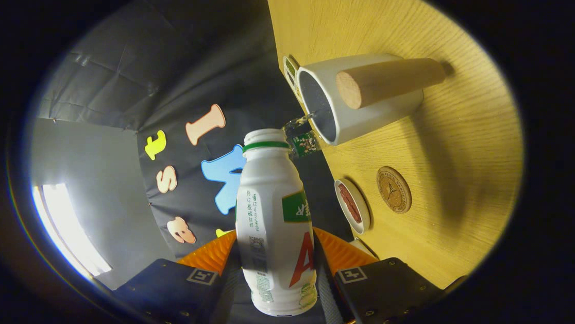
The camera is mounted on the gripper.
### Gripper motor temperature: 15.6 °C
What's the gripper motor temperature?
The gripper motor temperature is 15.6 °C.

### Check which of the white cup at (358, 114) and the point at (332, 211) is farther from the camera.
The point at (332, 211).

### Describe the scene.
A gripper with orange fingers holds a white bottle in a wide, fisheye view. On one side is a light wood surface with a white cup, a wooden cylinder and a round brown disc. On the other are colourful letter shapes against a dark background.

### What's the z-distance of the white plastic bottle at (275, 219) from the camera? Answer in millimeters. No need to be exact.
96 mm.

### How far does the round brown coaster at (393, 190) lie from the point of view of this shot? Answer in millimeters. No need to be exact.
200 mm.

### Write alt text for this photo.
A fisheye view of a robot gripper holding a white bottle near a wooden surface and colourful letters.

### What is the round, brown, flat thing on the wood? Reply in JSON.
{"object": "coaster"}

